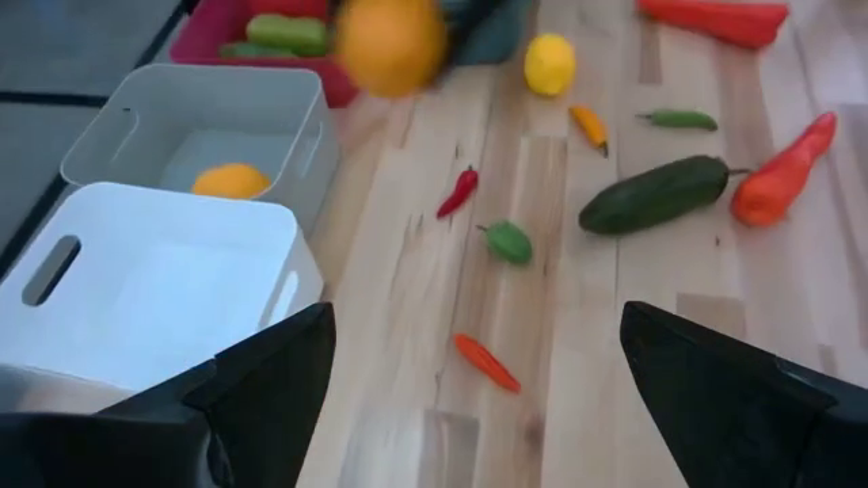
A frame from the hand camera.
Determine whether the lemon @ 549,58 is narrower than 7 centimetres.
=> yes
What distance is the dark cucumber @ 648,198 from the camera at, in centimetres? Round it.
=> about 34 centimetres
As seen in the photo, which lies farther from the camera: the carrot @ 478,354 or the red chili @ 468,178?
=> the red chili
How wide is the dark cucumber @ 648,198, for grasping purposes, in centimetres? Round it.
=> about 4 centimetres
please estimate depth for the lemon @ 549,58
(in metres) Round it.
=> about 0.41 metres
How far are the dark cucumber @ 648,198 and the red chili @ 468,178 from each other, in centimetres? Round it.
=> about 15 centimetres
